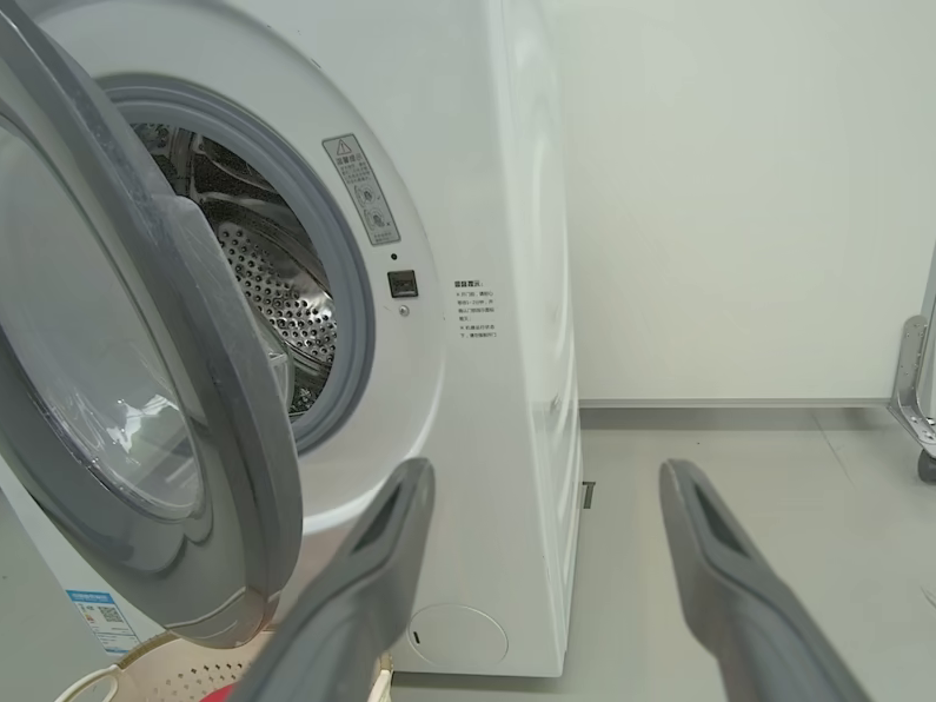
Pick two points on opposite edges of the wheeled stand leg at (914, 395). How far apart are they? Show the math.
Real span ~ 24.1 cm
Endpoints: (902, 337), (934, 482)
Span in the image = sqrt((934 - 902)**2 + (482 - 337)**2) = 148 px
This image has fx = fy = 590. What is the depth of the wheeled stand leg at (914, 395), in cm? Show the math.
Depth = focal length * real span / span in the image = 590 * 24.1 / 148 = 96.1 cm
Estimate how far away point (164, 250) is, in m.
0.235
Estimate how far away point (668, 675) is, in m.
0.636
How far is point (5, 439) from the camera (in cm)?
51.8
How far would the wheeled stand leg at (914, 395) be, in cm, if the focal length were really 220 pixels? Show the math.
Depth = focal length * real span / span in the image = 220 * 24.1 / 148 = 35.8 cm
